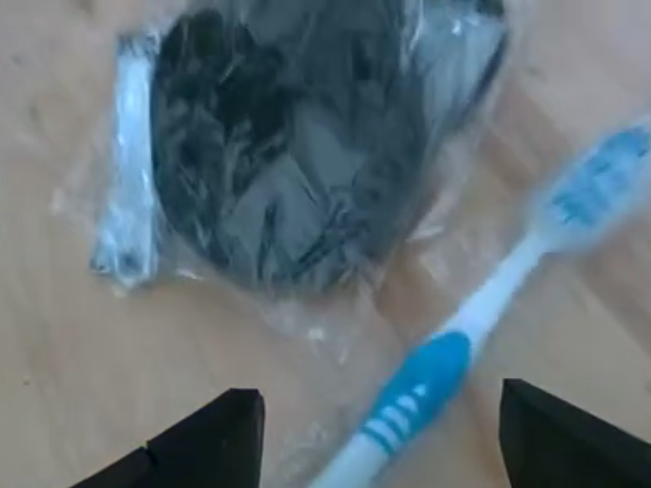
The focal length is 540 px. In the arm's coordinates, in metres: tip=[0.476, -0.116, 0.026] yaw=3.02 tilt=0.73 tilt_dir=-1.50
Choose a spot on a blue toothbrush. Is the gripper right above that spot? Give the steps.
Blue toothbrush: at (434, 390)
Spot straight below the gripper: (386, 413)
Error right in the picture ≈ 0.011 m
Error up in the picture ≈ 0.005 m
Picture right, in the arm's axes = (cos(yaw), sin(yaw)) = (cos(3.02), sin(3.02)) = (-0.993, 0.121)
Picture up, in the arm's axes = (-sin(yaw), cos(yaw)) = (-0.121, -0.993)
Move = error right * picture right + error up * picture up = 0.011 * (-0.993, 0.121) + 0.005 * (-0.121, -0.993) = (-0.012, -0.004) m
Target = tip + move = (0.476, -0.116) + (-0.012, -0.004) = (0.464, -0.120) m
Distance to move = sqrt((-0.012)^2 + (-0.004)^2) = 0.013 m
Lined up (within 0.02 m)? 0.013 < 0.02, so yes
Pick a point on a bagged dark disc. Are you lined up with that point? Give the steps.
Bagged dark disc: at (284, 135)
Spot straight below the gripper: (386, 413)
Error right in the picture ≈ -0.025 m
Error up in the picture ≈ 0.079 m
Picture right, in the arm's axes = (cos(yaw), sin(yaw)) = (cos(3.02), sin(3.02)) = (-0.993, 0.121)
Picture up, in the arm's axes = (-sin(yaw), cos(yaw)) = (-0.121, -0.993)
Move = error right * picture right + error up * picture up = -0.025 * (-0.993, 0.121) + 0.079 * (-0.121, -0.993) = (0.015, -0.081) m
Target = tip + move = (0.476, -0.116) + (0.015, -0.081) = (0.491, -0.197) m
Distance to move = sqrt(0.015^2 + (-0.081)^2) = 0.082 m
Lined up (within 0.02 m)? 0.082 >= 0.02, so no
